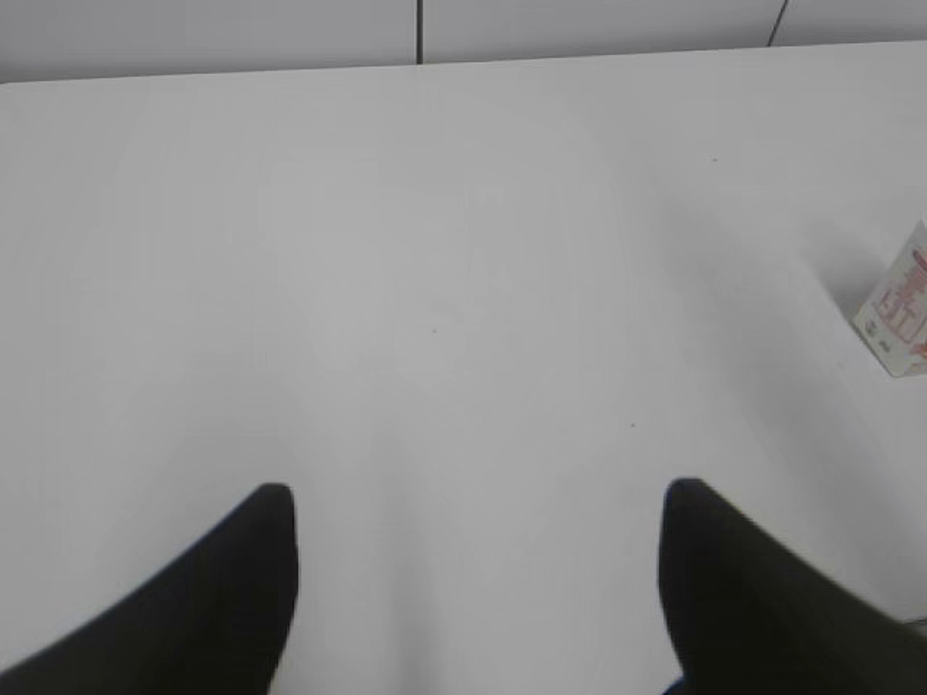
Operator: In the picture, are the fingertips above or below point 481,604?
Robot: Above
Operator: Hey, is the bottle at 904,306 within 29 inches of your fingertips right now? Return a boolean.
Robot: True
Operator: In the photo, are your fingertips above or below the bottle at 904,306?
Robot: Below
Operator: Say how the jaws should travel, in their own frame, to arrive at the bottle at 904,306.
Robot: Right by 10.5 inches / down by 2.9 inches / forward by 12.7 inches
